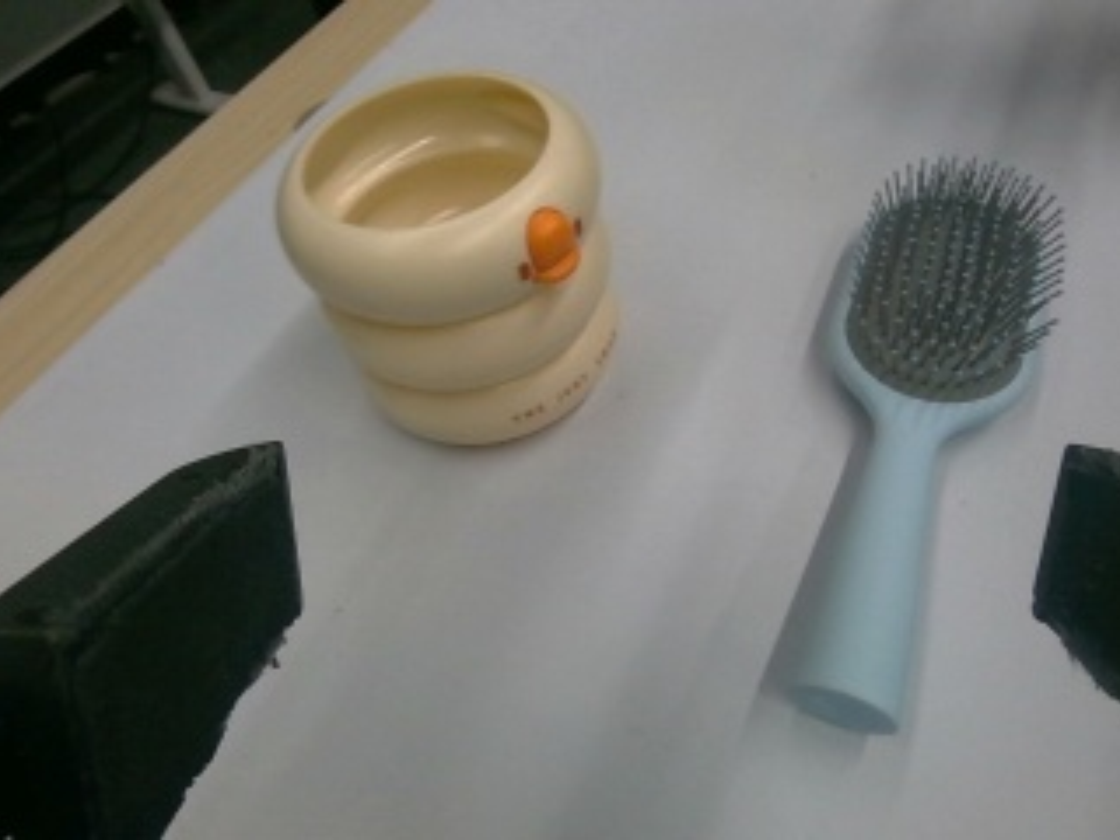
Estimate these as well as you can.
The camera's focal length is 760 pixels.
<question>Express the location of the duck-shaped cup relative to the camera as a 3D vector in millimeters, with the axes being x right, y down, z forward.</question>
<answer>(-39, -46, 209)</answer>
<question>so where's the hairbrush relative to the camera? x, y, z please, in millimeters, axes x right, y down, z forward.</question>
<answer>(104, 2, 249)</answer>
